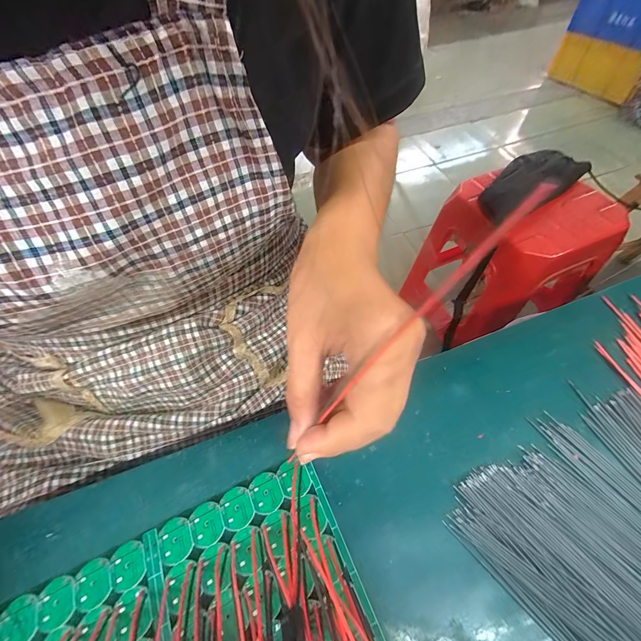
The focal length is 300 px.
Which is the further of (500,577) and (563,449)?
(563,449)

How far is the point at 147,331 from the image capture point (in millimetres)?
245

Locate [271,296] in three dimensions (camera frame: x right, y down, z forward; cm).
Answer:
(-4.7, -2.3, 29.2)

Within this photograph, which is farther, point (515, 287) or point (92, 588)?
point (515, 287)

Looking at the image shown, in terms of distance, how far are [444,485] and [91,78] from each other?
0.879 ft

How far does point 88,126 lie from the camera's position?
0.12 meters

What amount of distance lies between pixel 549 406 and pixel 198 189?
0.862 feet

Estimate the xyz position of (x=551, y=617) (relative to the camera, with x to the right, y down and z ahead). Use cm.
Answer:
(11.8, 15.2, 15.6)

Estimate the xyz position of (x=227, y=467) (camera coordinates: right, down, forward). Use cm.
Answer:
(-6.2, 9.7, 20.1)

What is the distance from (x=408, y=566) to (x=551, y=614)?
0.235 feet

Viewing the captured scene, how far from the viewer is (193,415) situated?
26.6cm

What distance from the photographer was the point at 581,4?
174.3cm

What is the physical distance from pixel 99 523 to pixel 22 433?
0.497 ft

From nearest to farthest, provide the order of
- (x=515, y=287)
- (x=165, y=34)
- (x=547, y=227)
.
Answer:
(x=165, y=34) → (x=547, y=227) → (x=515, y=287)

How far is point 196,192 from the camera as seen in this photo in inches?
6.16

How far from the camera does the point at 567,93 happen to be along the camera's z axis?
195.2 cm

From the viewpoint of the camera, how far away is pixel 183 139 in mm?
144

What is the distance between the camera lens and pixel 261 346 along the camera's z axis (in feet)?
0.95

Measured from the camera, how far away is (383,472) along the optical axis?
19.6cm

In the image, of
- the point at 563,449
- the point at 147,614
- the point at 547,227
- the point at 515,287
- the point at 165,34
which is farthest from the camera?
the point at 515,287

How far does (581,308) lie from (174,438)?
0.37 meters

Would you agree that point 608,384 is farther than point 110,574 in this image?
Yes
